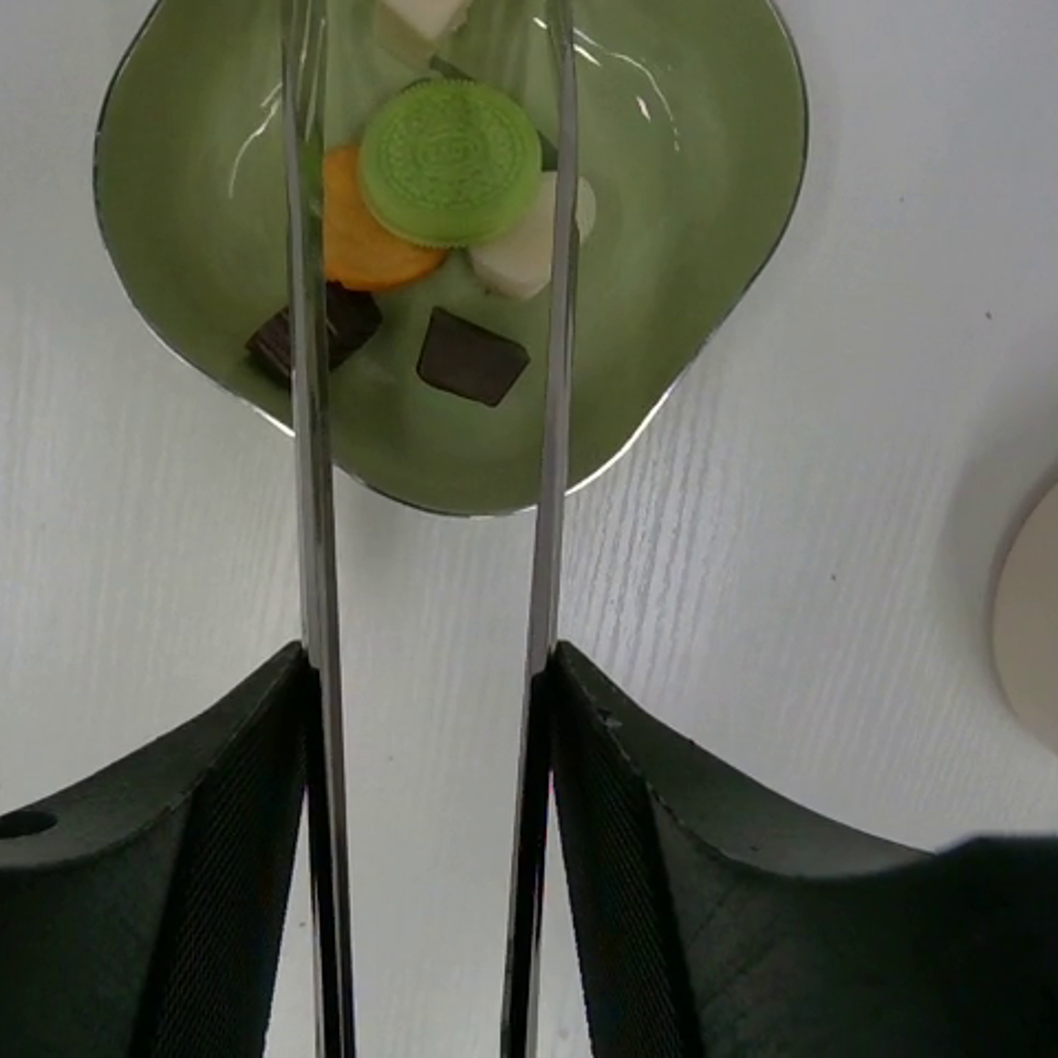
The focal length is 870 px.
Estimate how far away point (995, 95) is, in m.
0.23
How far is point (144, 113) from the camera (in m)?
0.20
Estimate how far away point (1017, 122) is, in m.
0.23
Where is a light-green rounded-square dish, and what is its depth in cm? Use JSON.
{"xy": [691, 82], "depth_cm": 21.1}
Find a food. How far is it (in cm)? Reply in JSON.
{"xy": [450, 153], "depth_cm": 20.7}
